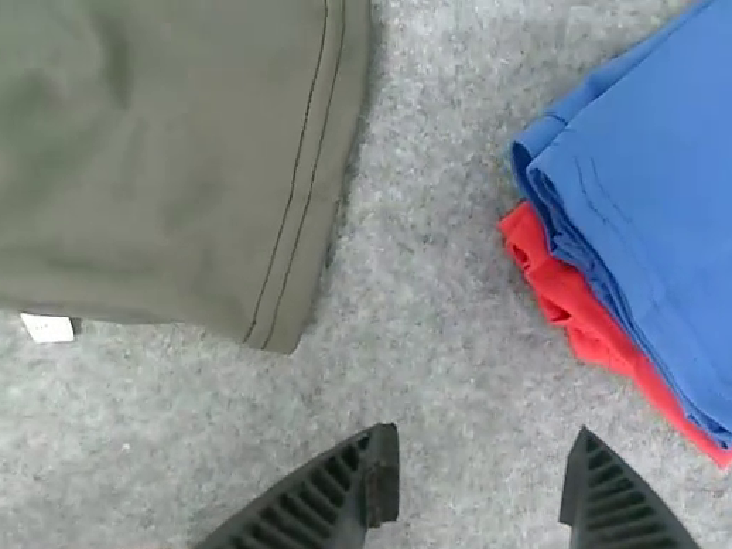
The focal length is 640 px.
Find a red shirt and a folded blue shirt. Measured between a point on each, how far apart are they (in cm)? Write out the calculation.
Red shirt: pixel (578, 319), depth ≈ 25.4 cm
Folded blue shirt: pixel (710, 184), depth ≈ 24.3 cm
Offset across the image ≈ 6.9 cm
Depth offset = 25.4 - 24.3 = 1.1 cm
Total distance = sqrt(offset across the image^2 + depth offset^2) = sqrt(6.9^2 + 1.1^2) = 7.0 cm
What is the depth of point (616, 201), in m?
0.23
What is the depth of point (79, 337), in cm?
23.5
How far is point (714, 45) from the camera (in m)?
0.23
